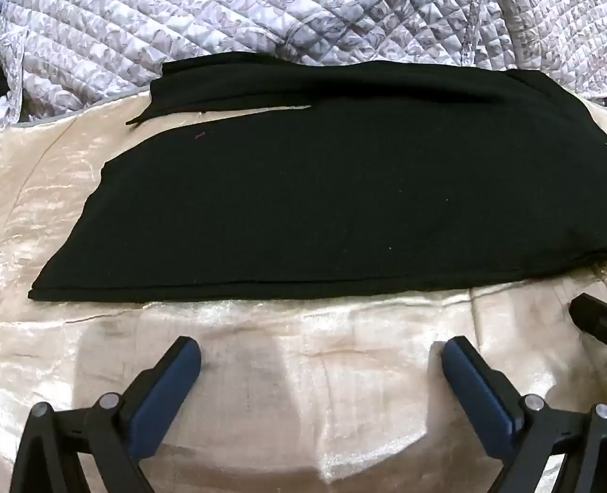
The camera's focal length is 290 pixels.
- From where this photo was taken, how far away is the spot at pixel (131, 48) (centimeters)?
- 28.5 cm
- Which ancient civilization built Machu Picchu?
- Machu Picchu was built by the Inca civilization.
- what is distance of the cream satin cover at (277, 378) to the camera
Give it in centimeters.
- 10.2 cm
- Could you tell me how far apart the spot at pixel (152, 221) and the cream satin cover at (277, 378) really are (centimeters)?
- 11.0 cm
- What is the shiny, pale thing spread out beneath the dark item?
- It is a cream, satin-like fabric cover.
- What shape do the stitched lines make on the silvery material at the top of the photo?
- The stitched lines make diamond shapes.
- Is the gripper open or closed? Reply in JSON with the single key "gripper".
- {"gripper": "open"}
